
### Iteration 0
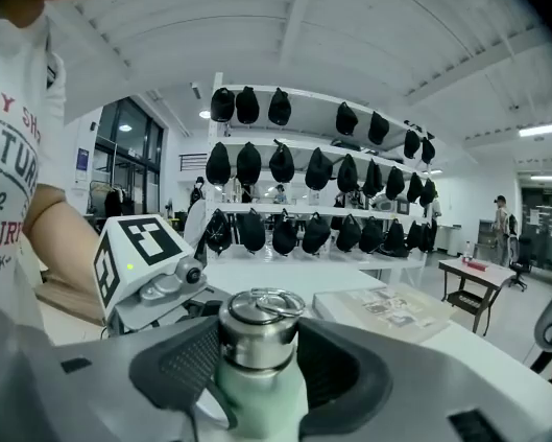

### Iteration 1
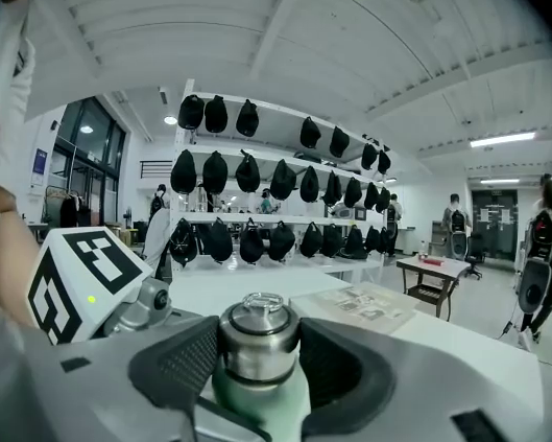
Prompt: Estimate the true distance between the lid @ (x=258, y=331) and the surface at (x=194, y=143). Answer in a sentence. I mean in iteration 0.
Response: The distance from the lid @ (x=258, y=331) to the surface at (x=194, y=143) is 782.1 centimeters.


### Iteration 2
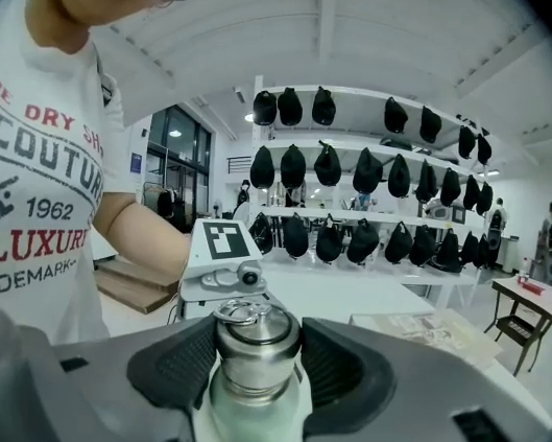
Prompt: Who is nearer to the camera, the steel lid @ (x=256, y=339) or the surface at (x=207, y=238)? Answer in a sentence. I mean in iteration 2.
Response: Of the two, the steel lid @ (x=256, y=339) and the surface at (x=207, y=238), the one nearest the camera is the steel lid @ (x=256, y=339).

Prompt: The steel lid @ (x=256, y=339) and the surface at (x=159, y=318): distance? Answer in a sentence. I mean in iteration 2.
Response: The actual distance between the steel lid @ (x=256, y=339) and the surface at (x=159, y=318) is close to 193.4 centimeters.

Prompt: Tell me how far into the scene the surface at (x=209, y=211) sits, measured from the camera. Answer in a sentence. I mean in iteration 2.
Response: The camera sees the surface at (x=209, y=211) at a depth of 618.2 centimeters.

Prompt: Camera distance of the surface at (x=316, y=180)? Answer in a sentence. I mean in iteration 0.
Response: The depth of the surface at (x=316, y=180) is 96.1 centimeters.

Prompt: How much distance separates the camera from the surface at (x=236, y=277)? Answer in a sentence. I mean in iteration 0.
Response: The camera is separated from the surface at (x=236, y=277) by 46.6 centimeters.

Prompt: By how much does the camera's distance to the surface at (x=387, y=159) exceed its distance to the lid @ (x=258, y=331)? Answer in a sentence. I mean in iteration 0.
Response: The front-to-back separation from the lid @ (x=258, y=331) back to the surface at (x=387, y=159) is 133.4 centimeters.

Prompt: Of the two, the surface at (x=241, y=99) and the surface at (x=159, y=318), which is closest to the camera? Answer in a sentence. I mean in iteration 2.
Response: Between the surface at (x=241, y=99) and the surface at (x=159, y=318), the one closer to the camera is the surface at (x=159, y=318).

